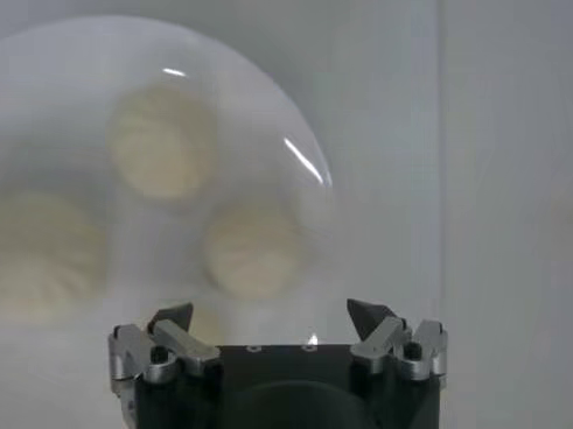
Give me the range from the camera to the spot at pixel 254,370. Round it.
~15 centimeters.
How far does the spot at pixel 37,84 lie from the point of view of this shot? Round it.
~25 centimeters.
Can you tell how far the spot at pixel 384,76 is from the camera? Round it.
~46 centimeters.
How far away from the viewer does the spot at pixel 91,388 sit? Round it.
~26 centimeters.
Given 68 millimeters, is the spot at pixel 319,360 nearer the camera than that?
No.
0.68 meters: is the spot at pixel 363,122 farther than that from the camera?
No.
